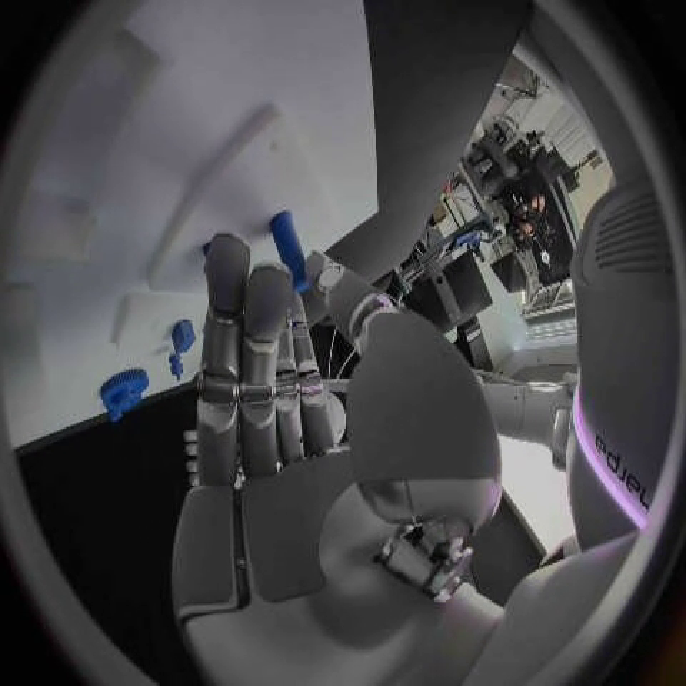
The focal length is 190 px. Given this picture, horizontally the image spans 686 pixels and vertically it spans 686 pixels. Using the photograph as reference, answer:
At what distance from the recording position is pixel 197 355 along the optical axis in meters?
0.24

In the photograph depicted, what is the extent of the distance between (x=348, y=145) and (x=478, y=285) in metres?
1.16

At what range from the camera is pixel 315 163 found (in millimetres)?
101

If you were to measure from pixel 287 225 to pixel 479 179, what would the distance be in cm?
230.5

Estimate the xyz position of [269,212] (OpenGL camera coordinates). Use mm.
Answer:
(-46, 69, -113)

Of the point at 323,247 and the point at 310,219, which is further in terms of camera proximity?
the point at 323,247

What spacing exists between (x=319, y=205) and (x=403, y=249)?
0.37 meters

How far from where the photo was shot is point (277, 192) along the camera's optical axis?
103 millimetres

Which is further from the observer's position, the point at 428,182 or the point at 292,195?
the point at 428,182

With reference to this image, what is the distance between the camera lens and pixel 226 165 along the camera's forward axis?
0.219 feet

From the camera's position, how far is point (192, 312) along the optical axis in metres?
0.14

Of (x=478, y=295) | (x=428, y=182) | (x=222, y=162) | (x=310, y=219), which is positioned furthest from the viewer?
(x=478, y=295)

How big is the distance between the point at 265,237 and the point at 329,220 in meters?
0.07

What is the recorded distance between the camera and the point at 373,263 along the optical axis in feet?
1.35

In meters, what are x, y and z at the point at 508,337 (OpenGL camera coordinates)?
(2.868, 0.053, -2.504)

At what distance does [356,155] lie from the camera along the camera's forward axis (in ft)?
0.37

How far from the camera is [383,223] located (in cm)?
25.2

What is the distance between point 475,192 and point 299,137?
1081 mm

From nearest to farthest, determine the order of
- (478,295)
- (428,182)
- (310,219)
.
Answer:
(310,219) → (428,182) → (478,295)

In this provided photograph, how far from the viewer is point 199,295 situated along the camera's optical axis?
13.6 centimetres

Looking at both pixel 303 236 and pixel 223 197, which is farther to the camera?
pixel 303 236

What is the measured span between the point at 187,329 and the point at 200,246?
2.90 inches

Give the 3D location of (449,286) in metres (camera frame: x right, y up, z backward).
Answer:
(0.650, 0.259, -0.998)
